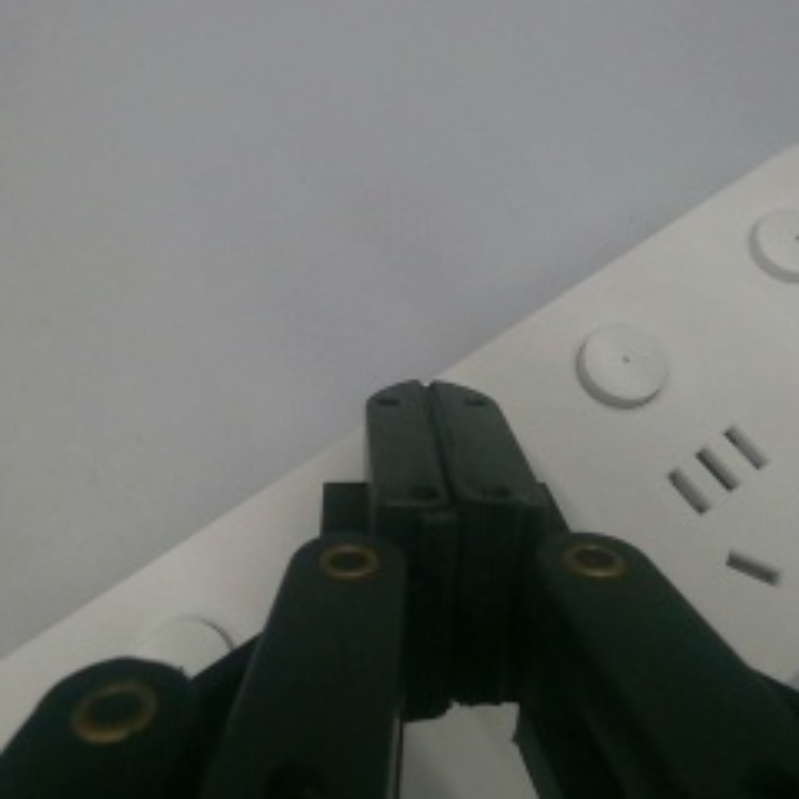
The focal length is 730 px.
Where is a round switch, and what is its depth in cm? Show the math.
Location: (624, 364)
Opposite edges: (577, 366), (667, 366)
Size in the image = 667 − 577 = 90 px
True size ≈ 1.5 cm
Depth = focal length × true size ÷ size in the image = 730 × 1.5 ÷ 90 = 12.2 cm
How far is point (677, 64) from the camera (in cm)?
19.4
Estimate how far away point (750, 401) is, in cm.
12.0
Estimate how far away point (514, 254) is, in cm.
17.0
